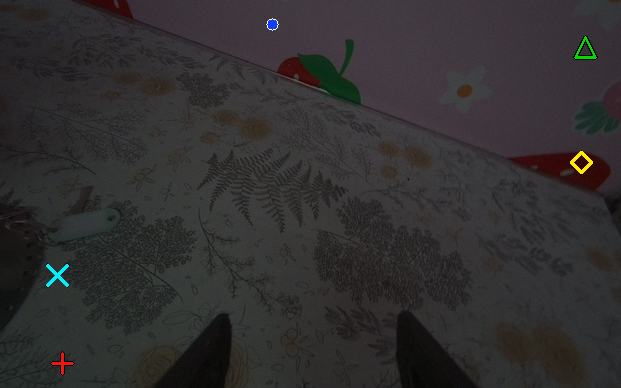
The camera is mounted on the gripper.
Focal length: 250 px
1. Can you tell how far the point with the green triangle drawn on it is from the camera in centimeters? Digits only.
26.5
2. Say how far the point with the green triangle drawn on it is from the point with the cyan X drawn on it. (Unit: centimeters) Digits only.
54.6
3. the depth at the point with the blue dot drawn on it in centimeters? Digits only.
36.9
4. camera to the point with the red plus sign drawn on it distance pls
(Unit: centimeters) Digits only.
17.0
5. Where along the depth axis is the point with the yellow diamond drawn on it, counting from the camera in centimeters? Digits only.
34.8
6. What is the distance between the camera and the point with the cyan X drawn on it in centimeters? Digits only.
19.7
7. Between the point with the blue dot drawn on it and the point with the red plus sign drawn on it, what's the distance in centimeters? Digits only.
41.2
